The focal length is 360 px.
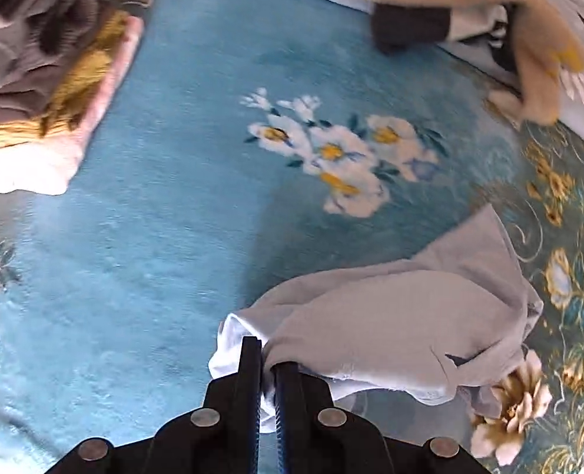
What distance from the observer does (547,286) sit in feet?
1.406

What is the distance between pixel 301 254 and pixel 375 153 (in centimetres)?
15.5

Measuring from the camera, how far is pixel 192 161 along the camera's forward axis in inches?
14.77

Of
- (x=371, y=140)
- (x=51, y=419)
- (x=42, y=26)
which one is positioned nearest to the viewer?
(x=42, y=26)

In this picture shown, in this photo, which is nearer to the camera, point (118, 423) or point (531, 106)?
point (118, 423)

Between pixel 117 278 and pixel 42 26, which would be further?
pixel 117 278

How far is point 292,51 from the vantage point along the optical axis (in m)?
0.428

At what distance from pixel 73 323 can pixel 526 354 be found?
1.811ft

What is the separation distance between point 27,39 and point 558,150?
2.383 feet

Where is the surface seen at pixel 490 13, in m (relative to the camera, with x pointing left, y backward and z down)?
(-0.291, -0.387, -0.316)

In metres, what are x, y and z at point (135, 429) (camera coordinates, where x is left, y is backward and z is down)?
(0.155, -0.305, 0.196)

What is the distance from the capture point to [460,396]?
373 millimetres

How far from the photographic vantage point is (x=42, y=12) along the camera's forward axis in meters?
0.196

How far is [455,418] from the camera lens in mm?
365

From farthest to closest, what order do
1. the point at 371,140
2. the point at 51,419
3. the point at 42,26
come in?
the point at 371,140 > the point at 51,419 > the point at 42,26

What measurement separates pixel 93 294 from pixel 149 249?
0.250ft

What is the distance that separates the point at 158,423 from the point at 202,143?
302mm

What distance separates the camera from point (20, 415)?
27.9cm

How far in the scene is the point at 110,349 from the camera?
1.043 ft

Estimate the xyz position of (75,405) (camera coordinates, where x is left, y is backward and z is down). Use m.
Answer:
(0.220, -0.296, 0.175)

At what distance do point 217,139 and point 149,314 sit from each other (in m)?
0.202

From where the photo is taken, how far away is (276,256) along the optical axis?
1.218ft
